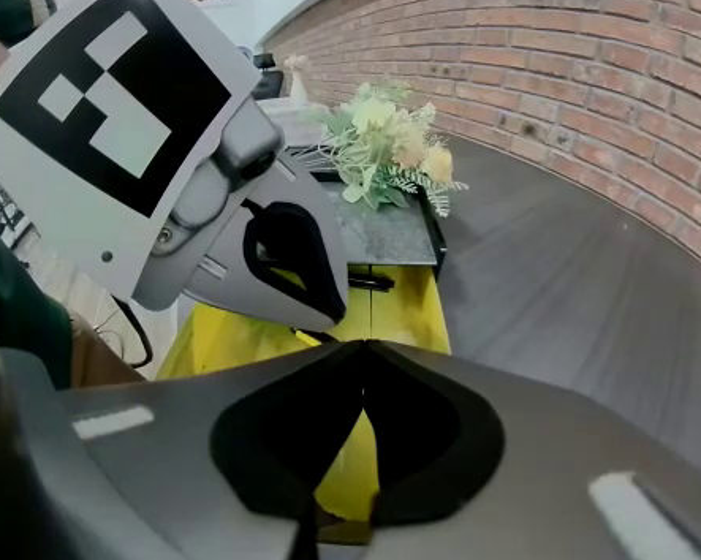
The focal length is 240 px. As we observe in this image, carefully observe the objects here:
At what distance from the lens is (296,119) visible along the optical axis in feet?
3.619

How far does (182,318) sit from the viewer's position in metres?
0.233

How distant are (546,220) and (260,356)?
458 mm

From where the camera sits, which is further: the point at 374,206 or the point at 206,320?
the point at 374,206

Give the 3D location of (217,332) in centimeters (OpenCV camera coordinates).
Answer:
(-12.3, 5.3, 21.4)

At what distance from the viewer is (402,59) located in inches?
27.34

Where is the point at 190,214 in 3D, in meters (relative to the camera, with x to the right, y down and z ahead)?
(-0.060, -0.022, 0.079)

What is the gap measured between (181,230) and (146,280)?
0.026 metres

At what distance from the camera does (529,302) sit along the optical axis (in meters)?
0.230

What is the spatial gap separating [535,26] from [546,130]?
0.284m

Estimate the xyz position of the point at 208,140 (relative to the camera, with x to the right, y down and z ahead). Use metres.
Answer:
(-0.048, -0.043, 0.063)

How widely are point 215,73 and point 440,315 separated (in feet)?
0.614

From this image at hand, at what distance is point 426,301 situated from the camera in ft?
0.697

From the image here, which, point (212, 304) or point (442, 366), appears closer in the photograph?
point (442, 366)

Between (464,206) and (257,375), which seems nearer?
(257,375)

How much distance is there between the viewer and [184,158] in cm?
6.0

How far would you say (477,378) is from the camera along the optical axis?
6.9cm

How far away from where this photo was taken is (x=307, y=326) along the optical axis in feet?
0.493

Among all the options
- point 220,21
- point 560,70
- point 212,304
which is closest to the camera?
point 212,304

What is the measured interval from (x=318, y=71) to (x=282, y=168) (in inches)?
73.41

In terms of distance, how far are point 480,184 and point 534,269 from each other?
249 mm

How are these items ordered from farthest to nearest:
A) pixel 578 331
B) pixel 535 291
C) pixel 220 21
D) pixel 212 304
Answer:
1. pixel 220 21
2. pixel 535 291
3. pixel 578 331
4. pixel 212 304

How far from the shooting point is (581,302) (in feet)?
0.714
